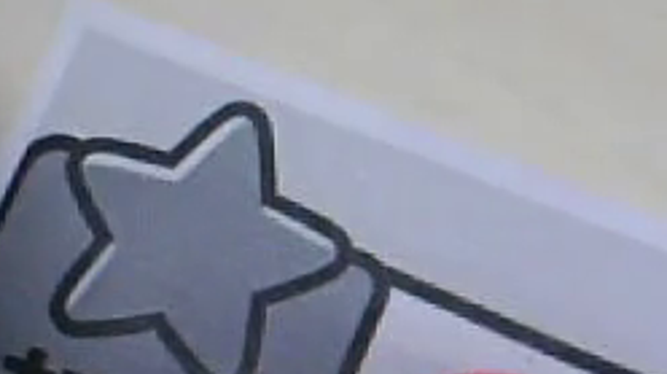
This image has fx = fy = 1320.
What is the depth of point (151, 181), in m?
0.18
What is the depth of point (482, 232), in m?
0.17
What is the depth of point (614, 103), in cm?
17.5
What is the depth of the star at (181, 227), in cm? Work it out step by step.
Real span ≈ 3.6 cm
Endpoints: (71, 183), (318, 282)
Span in the image = √((318 − 71)² + (282 − 183)²) = 266 px
Distance = focal length × real span / span in the image = 1320 × 3.6 / 266 = 17.9 cm
